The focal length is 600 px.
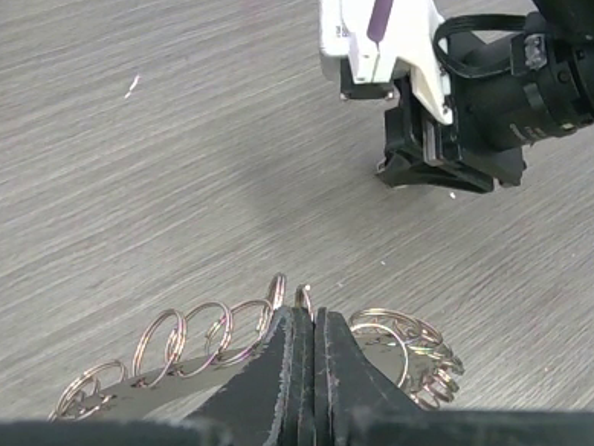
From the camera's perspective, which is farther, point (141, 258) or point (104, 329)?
point (141, 258)

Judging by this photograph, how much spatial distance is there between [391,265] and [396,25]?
17.8 cm

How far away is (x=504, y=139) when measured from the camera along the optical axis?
0.30 metres

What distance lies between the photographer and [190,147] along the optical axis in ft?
1.34

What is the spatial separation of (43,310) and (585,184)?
389mm

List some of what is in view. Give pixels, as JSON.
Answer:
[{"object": "keyring", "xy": [190, 341]}]

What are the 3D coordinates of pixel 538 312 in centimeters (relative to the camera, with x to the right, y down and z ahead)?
(16.1, 6.0, 39.1)

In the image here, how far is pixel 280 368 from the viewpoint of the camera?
100 mm

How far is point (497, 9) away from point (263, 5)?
211 mm

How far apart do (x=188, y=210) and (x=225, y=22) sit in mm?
168

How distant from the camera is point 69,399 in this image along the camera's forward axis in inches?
12.56

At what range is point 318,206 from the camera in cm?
40.3

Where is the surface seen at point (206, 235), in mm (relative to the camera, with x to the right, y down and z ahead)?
(-56, 8, 380)

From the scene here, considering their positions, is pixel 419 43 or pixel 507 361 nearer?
pixel 419 43

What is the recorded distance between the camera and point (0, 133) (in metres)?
0.39

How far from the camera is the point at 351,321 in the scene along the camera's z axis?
366mm

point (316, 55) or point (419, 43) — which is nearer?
point (419, 43)

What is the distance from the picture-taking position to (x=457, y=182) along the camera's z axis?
389mm
